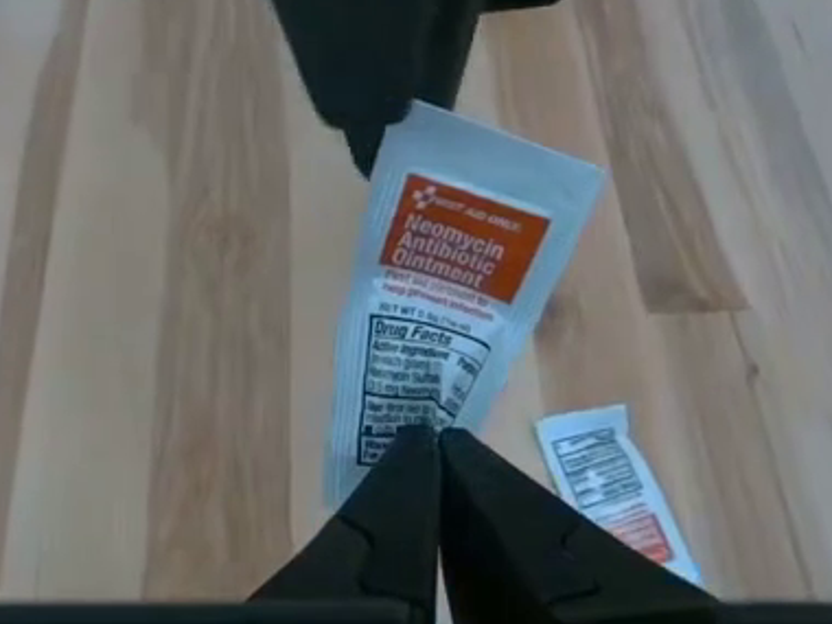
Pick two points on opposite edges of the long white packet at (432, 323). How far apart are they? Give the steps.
Real size ~ 2.7 cm
Edge pixels: (350, 293), (514, 354)
Apparent size = sqrt((514 - 350)**2 + (354 - 293)**2) = 175 px
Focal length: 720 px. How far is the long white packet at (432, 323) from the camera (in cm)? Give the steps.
Distance = focal length * real size / apparent size = 720 * 2.7 / 175 = 11.1 cm
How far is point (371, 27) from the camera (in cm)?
8.6
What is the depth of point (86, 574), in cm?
22.3
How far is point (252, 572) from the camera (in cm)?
22.4
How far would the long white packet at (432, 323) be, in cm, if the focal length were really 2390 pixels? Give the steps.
Distance = focal length * real size / apparent size = 2390 * 2.7 / 175 = 36.9 cm
